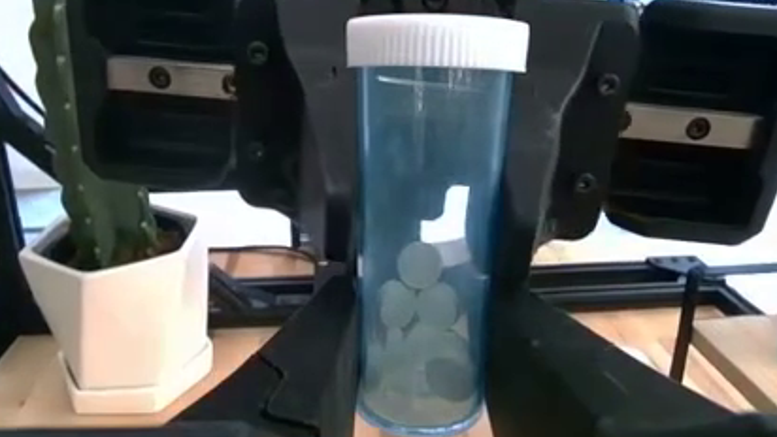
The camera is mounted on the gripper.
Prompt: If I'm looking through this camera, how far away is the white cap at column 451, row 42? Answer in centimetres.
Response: Around 8.2 centimetres

